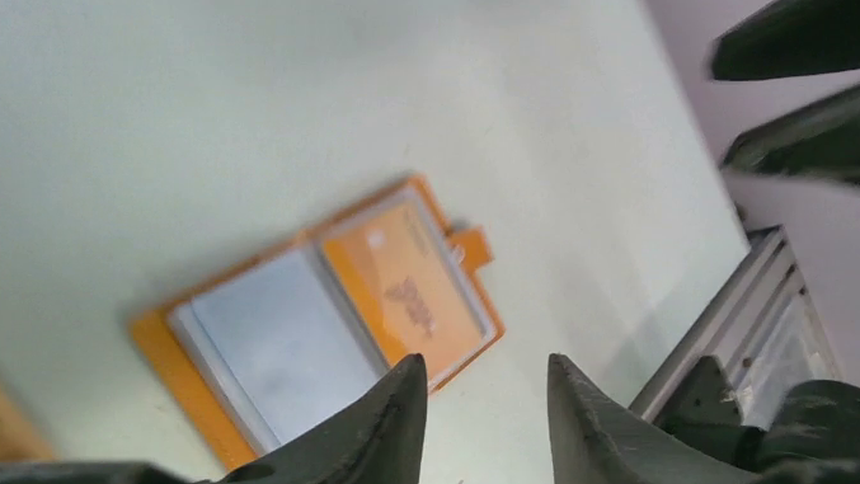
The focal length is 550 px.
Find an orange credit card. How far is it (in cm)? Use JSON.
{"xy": [416, 302], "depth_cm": 28.2}
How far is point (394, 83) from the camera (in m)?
0.307
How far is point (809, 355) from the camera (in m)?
0.571
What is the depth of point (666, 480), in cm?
6.6
